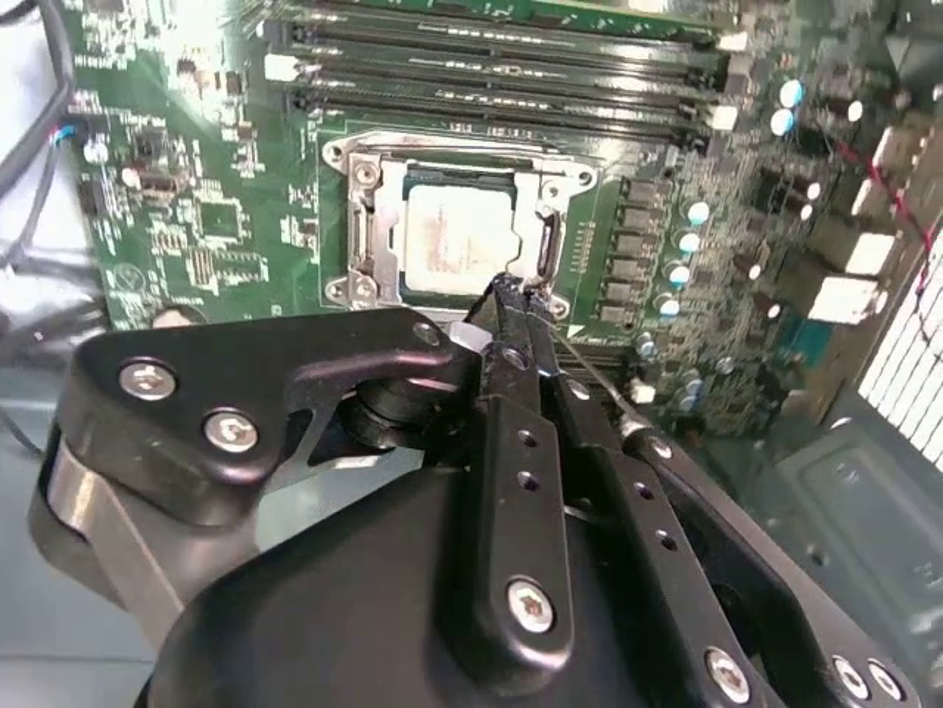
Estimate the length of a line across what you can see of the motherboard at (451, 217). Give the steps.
Real size: about 30.4 cm
Edge pixels: (87, 217), (889, 217)
Apparent size = 889 - 87 = 802 px
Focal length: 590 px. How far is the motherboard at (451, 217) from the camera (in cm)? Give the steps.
Distance from the camera = focal length * real size / apparent size = 590 * 30.4 / 802 = 22.4 cm
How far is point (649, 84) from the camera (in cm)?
20.3
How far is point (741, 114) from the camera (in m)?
0.21
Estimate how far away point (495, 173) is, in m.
0.22
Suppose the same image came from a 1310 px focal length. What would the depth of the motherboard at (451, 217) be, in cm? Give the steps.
Distance from the camera = focal length * real size / apparent size = 1310 * 30.4 / 802 = 49.7 cm
